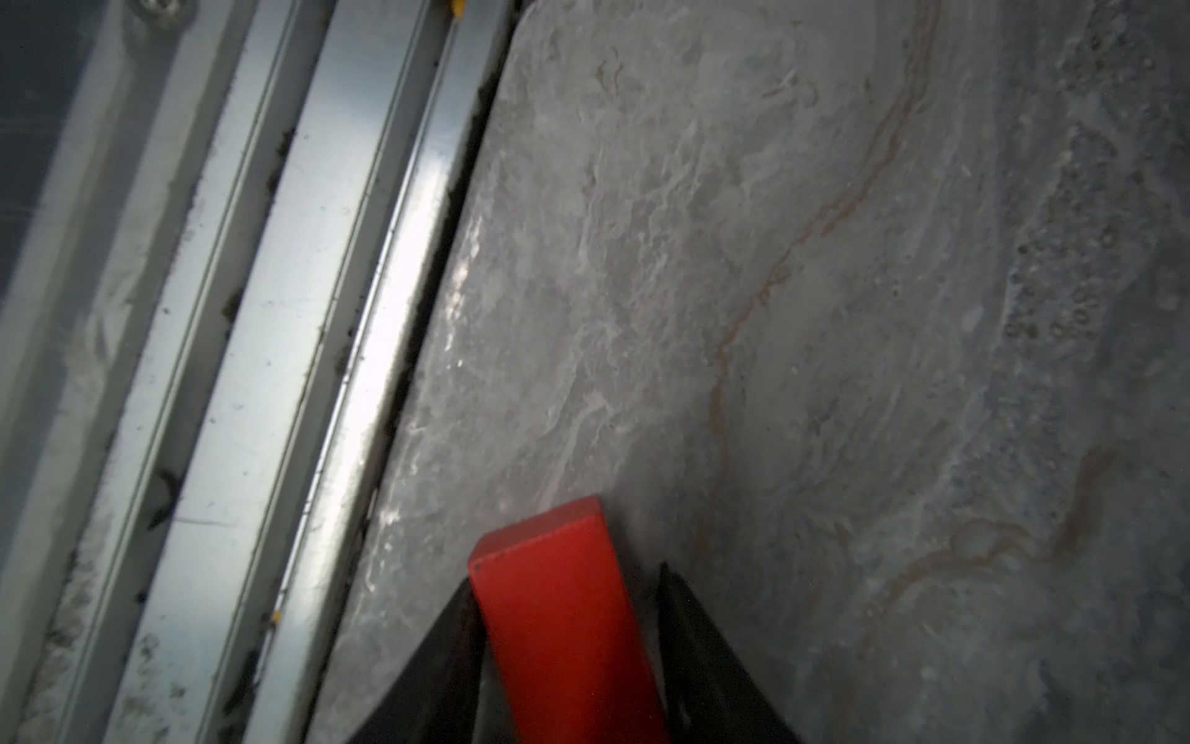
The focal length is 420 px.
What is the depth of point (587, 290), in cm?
9.8
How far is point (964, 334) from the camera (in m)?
0.10
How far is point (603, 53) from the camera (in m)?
0.10
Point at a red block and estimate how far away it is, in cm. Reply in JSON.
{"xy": [547, 580], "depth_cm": 7.9}
